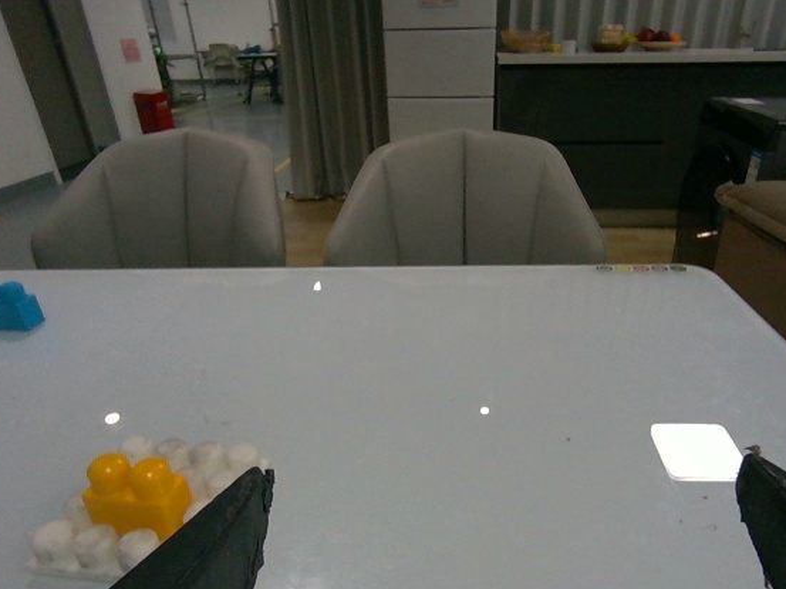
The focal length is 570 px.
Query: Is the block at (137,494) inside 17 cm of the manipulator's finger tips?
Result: No.
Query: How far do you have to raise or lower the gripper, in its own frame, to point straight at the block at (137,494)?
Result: 21.2 cm down.
